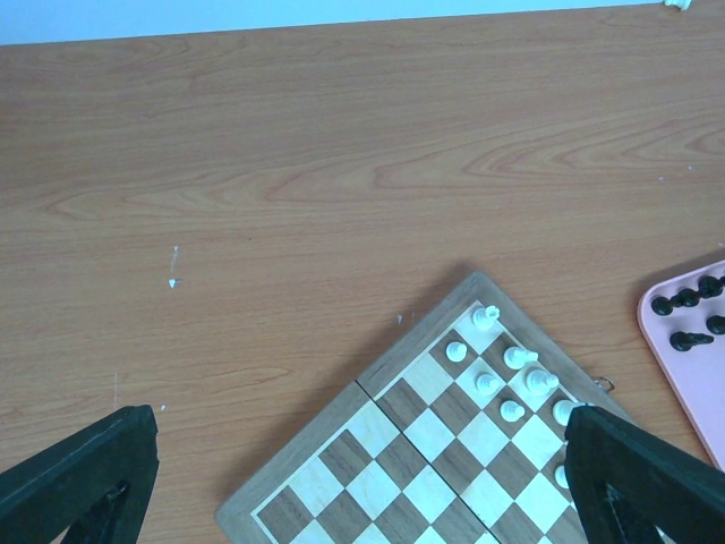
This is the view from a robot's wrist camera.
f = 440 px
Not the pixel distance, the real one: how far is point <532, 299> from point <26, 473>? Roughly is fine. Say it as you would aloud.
forty centimetres

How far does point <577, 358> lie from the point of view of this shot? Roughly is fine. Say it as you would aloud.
thirty-nine centimetres

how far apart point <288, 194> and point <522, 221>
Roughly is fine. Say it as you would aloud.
twenty-three centimetres

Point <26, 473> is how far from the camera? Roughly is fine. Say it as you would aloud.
six centimetres

